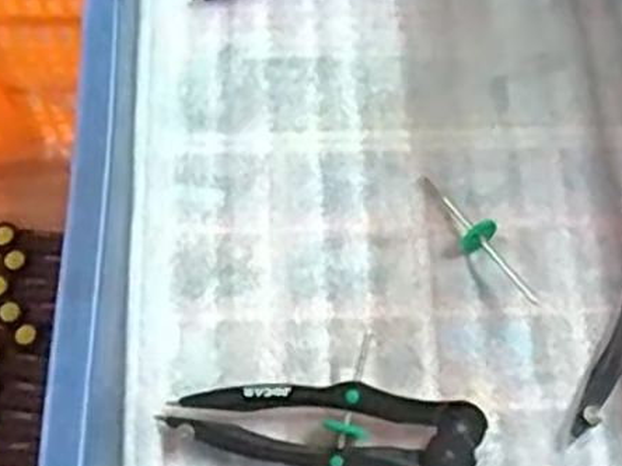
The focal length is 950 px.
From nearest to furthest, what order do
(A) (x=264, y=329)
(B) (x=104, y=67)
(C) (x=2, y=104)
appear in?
(B) (x=104, y=67) < (A) (x=264, y=329) < (C) (x=2, y=104)

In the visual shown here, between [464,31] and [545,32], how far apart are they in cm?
3.8

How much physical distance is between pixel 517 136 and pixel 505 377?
0.110 m

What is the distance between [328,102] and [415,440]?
0.508 feet

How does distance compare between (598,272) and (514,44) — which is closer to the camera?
(598,272)

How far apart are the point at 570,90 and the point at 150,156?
19.0 cm

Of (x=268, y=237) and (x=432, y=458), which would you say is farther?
(x=268, y=237)

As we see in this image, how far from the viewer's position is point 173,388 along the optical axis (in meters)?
0.363

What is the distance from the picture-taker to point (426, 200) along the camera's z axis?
402mm

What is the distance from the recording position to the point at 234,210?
1.313ft

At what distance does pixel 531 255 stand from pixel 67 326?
0.622ft

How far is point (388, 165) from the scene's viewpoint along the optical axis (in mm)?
409

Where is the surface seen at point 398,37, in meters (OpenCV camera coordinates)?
(0.041, -0.091, 0.440)

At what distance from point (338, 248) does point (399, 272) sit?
27mm

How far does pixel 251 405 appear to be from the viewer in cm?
35.4

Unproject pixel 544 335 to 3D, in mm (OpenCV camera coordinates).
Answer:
(92, 40, 376)

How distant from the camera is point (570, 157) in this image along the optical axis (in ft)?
1.350

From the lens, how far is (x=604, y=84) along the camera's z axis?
42.8 centimetres

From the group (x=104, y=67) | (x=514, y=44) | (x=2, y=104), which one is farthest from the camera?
(x=2, y=104)

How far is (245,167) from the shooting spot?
410mm

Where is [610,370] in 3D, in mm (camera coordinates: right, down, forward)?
(114, 52, 362)

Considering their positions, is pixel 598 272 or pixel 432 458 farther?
pixel 598 272

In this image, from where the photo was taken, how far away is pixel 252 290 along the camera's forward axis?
385 millimetres
